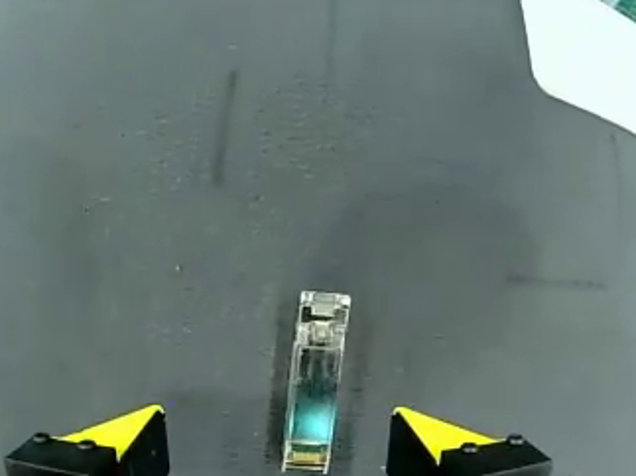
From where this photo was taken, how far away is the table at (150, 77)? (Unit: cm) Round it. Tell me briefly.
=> The table at (150, 77) lies at roughly 13 centimetres from the camera.
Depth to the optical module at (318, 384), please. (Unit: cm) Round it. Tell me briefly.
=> Measured from the camera, the optical module at (318, 384) is 12 centimetres away.
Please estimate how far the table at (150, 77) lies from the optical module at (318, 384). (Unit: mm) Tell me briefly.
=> Going straight from the table at (150, 77) to the optical module at (318, 384) covers 116 millimetres.
